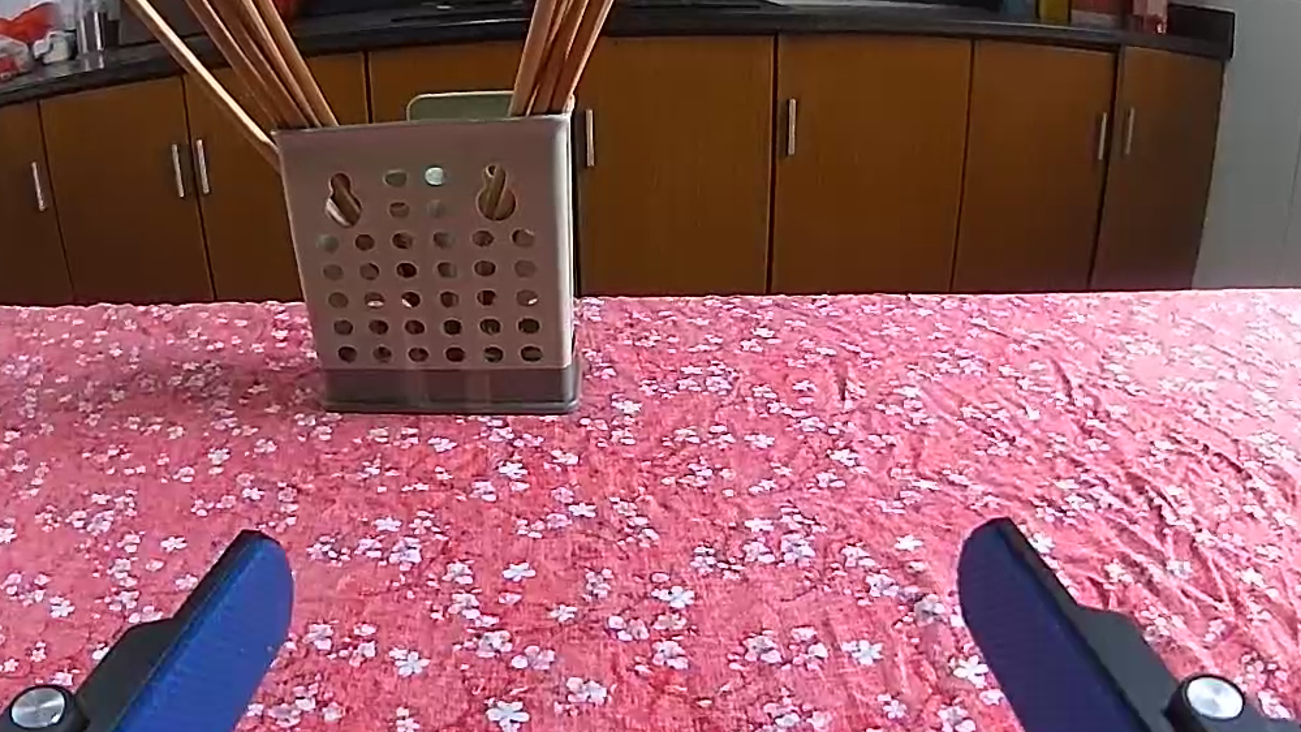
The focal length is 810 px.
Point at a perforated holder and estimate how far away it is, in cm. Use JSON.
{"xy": [430, 228], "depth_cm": 35.2}
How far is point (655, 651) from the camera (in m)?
0.25
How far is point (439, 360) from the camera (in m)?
0.38
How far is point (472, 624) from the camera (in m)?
0.26
